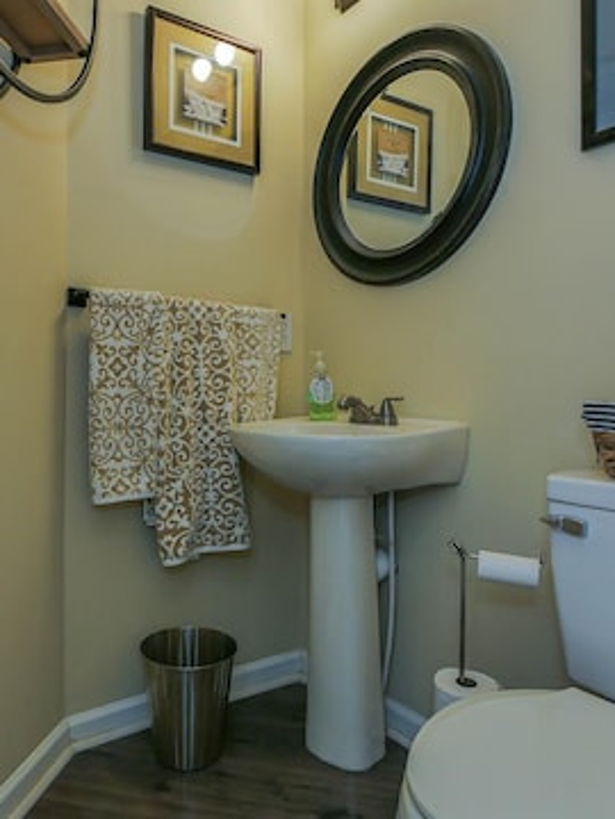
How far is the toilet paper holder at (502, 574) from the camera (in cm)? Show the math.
Edge pixels: (457, 541), (463, 688)
True span ≈ 30.2 cm
Apparent span = sqrt((463 - 457)^2 + (688 - 541)^2) = 147 px
Focal length ≈ 600 px
Depth = focal length * true span / apparent span = 600 * 30.2 / 147 = 123.3 cm
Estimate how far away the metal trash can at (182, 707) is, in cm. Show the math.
Edge pixels: (188, 625), (188, 772)
True span ≈ 35.8 cm
Apparent span = 772 - 625 = 147 px
Depth = focal length * true span / apparent span = 600 * 35.8 / 147 = 146.1 cm
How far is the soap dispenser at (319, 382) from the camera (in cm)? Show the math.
Edge pixels: (317, 351), (322, 420)
True span ≈ 20.0 cm
Apparent span = sqrt((322 - 317)^2 + (420 - 351)^2) = 69 px
Depth = focal length * true span / apparent span = 600 * 20.0 / 69 = 173.9 cm
